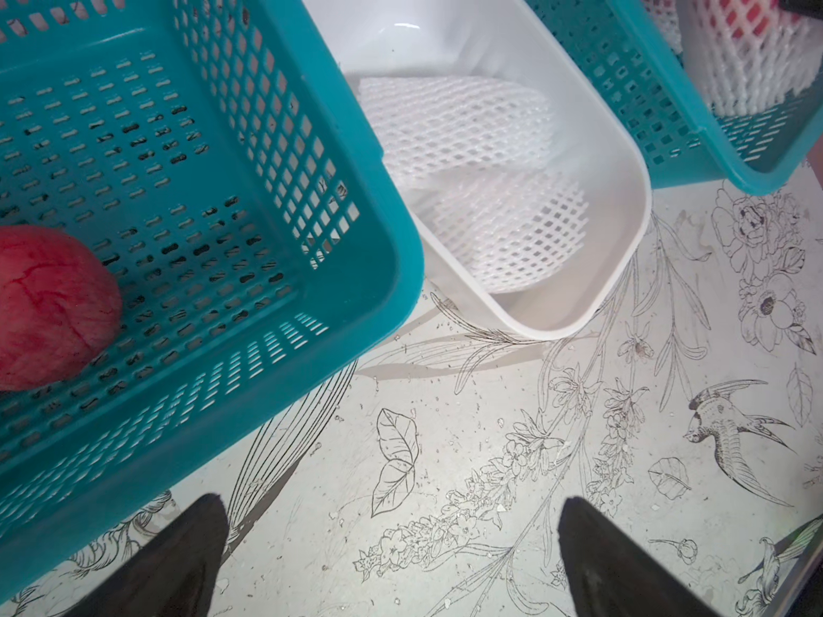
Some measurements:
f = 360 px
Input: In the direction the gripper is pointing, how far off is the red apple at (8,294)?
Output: 0.068 m
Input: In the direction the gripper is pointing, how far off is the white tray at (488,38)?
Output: 0.258 m
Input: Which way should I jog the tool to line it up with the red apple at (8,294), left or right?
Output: Left
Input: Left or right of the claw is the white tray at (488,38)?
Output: Right
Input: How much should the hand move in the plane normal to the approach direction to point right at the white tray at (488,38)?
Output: 0.069 m to the right; 0.138 m up
